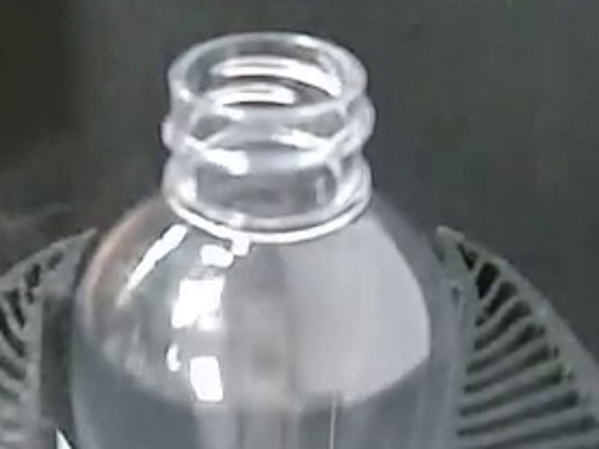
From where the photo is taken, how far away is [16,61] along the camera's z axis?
251 millimetres

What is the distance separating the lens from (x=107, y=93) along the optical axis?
0.247 meters

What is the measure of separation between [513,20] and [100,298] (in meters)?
0.169

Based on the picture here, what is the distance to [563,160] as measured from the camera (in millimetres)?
237

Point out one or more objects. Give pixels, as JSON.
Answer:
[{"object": "clear open-necked bottle", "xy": [262, 344]}]

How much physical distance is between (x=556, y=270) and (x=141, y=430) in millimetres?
144

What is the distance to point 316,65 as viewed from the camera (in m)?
0.111

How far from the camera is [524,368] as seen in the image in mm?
104

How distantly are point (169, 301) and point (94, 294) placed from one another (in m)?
0.011

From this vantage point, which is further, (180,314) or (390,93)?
(390,93)

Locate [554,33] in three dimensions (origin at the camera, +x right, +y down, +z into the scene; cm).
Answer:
(6.4, -4.8, 24.7)

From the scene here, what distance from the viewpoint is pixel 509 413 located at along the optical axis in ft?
0.326

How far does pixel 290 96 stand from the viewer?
0.363 ft

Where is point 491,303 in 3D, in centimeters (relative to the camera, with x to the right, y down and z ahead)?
(2.2, 0.9, 11.4)

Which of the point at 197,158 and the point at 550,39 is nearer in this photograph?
the point at 197,158

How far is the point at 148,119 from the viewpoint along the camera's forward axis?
245mm

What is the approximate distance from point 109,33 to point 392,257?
0.533 feet
